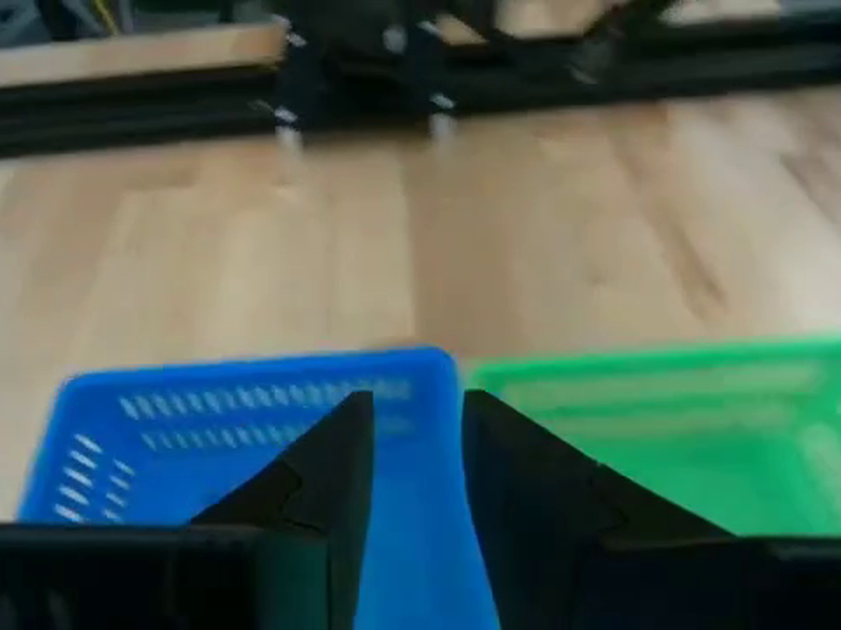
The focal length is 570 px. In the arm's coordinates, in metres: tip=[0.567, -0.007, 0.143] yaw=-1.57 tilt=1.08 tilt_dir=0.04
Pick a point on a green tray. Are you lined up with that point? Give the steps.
Green tray: pixel (763, 429)
Going straight down, the gripper lands at: (424, 612)
Offset right in the image ≈ 0.146 m
Offset up in the image ≈ 0.064 m
Image right, in the arm's axes = (cos(yaw), sin(yaw)) = (cos(-1.57), sin(-1.57)) = (0.001, -1.000)
Image up, in the arm's axes = (-sin(yaw), cos(yaw)) = (1.000, 0.001)
Move = offset right * image right + offset up * image up = 0.146 * (0.001, -1.000) + 0.064 * (1.000, 0.001) = (0.064, -0.146) m
New position = tip + move = (0.567, -0.007) + (0.064, -0.146) = (0.631, -0.153) m
Distance to move = sqrt(0.064^2 + (-0.146)^2) = 0.159 m
Lined up (within 0.02 m)? 0.159 >= 0.02, so no
